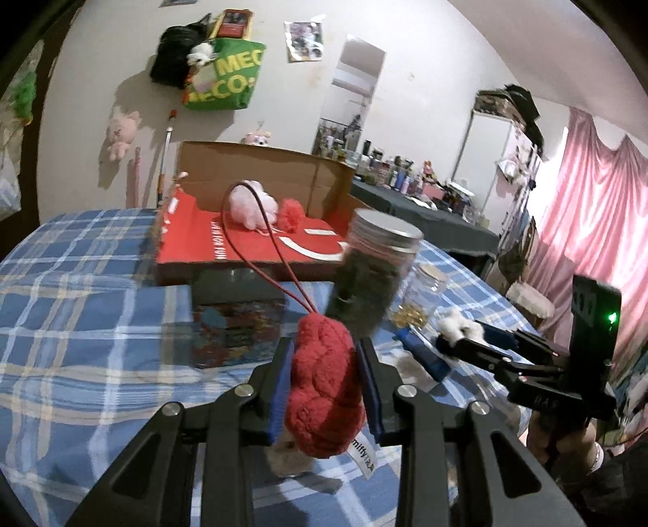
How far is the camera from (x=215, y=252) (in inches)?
12.42

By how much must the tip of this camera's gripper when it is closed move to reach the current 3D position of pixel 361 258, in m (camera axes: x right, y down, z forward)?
(0.028, -0.052, 0.055)

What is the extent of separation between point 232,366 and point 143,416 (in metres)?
0.08

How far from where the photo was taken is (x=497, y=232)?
5.805ft

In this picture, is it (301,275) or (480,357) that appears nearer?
(480,357)

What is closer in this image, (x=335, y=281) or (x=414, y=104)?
(x=335, y=281)

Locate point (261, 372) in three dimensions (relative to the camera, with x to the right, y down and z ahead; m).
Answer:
(-0.025, 0.036, 0.091)

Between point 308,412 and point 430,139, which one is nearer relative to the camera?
point 308,412

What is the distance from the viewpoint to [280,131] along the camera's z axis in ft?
3.88

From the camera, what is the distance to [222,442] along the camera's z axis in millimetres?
53

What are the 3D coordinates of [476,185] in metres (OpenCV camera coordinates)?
(1.241, -0.783, 1.655)

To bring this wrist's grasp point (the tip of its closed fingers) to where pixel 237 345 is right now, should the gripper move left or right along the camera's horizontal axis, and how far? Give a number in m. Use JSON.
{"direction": "left", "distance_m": 0.065}

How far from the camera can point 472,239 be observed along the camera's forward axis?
132.1cm

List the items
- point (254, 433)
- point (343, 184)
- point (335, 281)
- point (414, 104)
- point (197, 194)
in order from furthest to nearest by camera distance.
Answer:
point (414, 104)
point (343, 184)
point (197, 194)
point (335, 281)
point (254, 433)

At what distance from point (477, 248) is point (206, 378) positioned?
1.67 metres

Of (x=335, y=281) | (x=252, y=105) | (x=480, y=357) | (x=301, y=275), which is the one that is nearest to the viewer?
(x=480, y=357)

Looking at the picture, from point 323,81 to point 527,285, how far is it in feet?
7.77

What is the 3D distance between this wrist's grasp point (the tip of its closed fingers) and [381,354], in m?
0.13

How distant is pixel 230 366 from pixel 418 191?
1.60m

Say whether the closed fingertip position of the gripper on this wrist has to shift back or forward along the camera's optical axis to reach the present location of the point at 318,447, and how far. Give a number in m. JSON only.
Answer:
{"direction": "back", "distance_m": 0.041}

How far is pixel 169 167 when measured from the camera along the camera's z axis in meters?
1.02

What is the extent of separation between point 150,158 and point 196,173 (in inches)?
38.25

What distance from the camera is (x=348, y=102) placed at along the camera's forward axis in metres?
1.27

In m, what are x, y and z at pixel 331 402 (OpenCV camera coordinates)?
(0.003, 0.051, 0.097)

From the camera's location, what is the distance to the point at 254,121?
1089 mm

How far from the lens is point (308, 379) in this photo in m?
0.10

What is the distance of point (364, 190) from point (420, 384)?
100.5 cm
